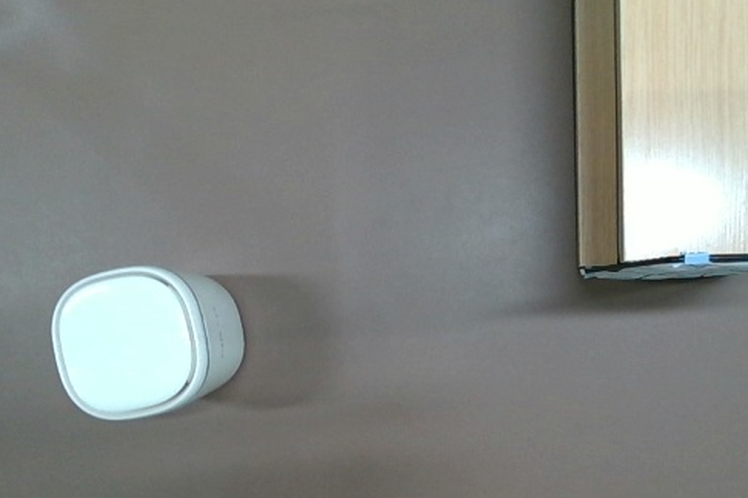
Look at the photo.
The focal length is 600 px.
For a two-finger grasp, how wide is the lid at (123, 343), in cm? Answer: 12
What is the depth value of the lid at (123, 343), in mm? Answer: 511
